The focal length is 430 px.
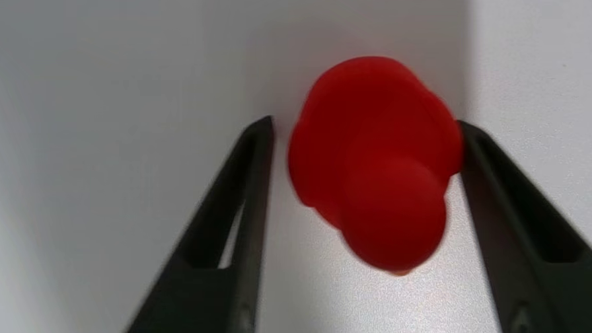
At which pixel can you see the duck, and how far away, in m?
(376, 165), 0.095 m

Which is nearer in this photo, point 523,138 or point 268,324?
point 523,138

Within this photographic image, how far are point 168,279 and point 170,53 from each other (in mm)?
70

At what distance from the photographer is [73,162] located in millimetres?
138

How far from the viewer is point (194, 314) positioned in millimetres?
76

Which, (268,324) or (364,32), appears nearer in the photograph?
(364,32)

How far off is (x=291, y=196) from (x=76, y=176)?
0.07m

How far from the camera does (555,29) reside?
118mm

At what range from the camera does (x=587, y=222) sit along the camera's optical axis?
0.14m

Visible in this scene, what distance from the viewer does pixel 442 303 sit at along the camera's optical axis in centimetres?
14.7

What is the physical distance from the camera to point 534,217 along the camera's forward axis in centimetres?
9.2

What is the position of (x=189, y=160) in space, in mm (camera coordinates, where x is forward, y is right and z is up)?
(136, -33, 2)

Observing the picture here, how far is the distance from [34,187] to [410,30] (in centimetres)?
12.5

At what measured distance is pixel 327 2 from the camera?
0.393 ft

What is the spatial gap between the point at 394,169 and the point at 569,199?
0.269 ft

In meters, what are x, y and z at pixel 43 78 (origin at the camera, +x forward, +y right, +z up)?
(0.130, -0.073, 0.026)

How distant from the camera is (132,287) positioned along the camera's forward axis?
150mm

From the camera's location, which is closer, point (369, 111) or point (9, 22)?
point (369, 111)
